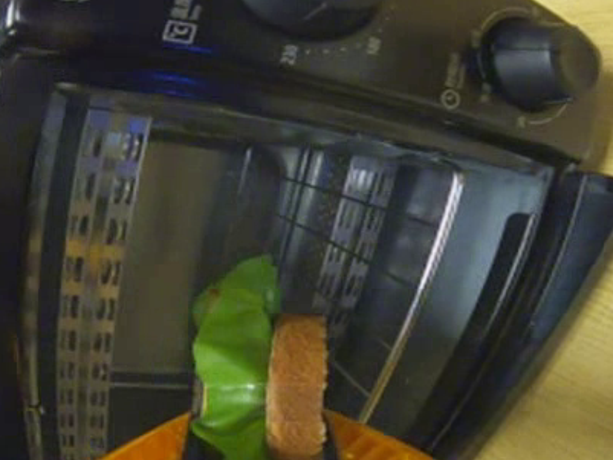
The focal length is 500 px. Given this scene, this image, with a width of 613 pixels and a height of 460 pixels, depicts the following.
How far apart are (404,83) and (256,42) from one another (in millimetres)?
38

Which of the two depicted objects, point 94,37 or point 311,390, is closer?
point 94,37

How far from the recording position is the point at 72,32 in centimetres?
8.7

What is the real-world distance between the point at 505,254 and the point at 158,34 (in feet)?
0.45

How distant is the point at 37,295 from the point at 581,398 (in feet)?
0.62

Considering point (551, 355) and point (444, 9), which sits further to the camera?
point (551, 355)

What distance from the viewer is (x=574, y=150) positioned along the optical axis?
0.14 m

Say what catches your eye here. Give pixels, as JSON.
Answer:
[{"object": "sandwich", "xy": [266, 379]}, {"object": "toaster oven", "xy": [266, 184]}]

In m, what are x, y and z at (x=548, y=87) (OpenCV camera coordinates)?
(0.066, -0.044, 0.119)

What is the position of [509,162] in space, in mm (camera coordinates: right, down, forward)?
(62, -24, 143)

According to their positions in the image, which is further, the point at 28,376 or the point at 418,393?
the point at 418,393

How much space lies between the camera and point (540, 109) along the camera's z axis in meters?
0.13

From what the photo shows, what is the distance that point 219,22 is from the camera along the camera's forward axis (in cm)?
9.6

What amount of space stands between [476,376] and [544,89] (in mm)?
126

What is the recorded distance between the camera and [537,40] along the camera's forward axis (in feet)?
0.38

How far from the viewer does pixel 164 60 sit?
0.318 ft

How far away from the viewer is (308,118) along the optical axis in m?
0.12

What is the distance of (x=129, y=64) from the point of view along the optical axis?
96 millimetres
